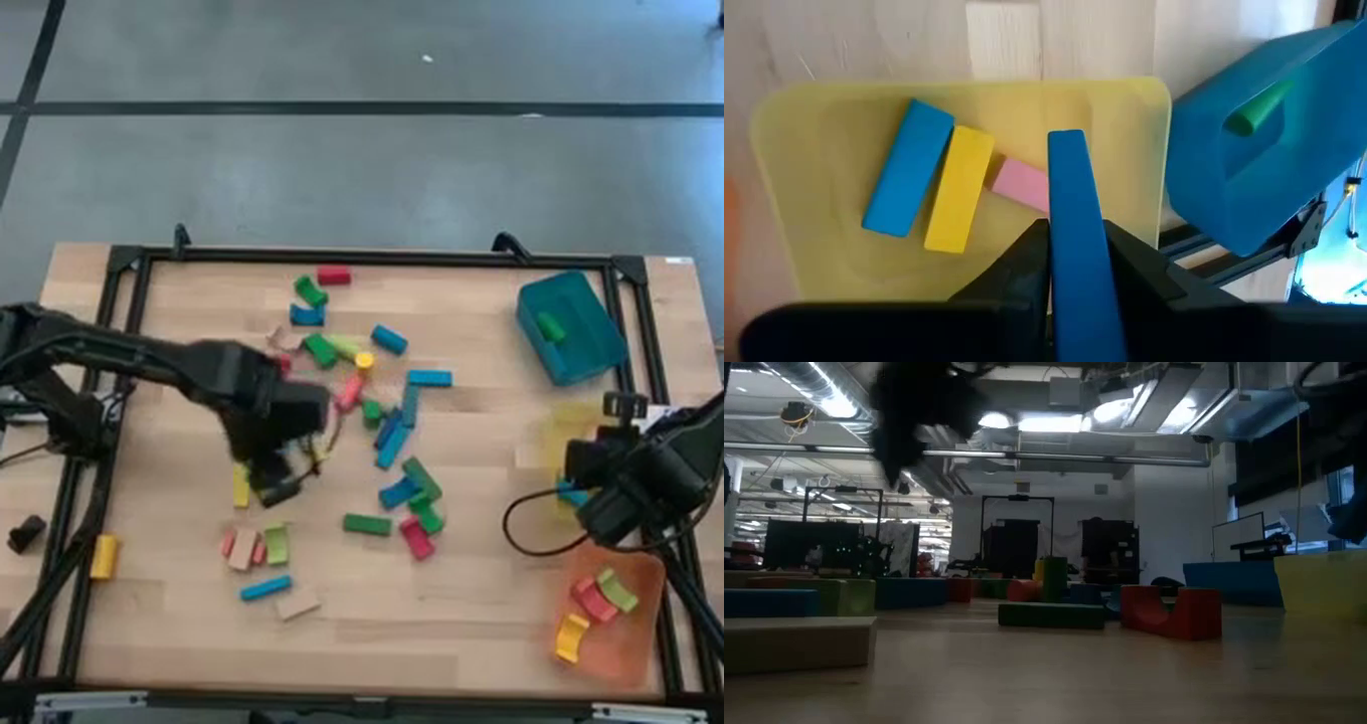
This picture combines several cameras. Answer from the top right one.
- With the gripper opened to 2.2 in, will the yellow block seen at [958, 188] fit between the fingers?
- yes
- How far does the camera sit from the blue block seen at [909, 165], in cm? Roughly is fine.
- 18 cm
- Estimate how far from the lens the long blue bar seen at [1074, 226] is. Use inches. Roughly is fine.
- 3 in
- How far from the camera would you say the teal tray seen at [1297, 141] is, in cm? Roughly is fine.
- 33 cm
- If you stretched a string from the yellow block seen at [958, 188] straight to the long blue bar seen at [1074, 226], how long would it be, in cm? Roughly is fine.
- 12 cm
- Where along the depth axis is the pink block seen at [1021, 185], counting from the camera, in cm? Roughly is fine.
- 21 cm
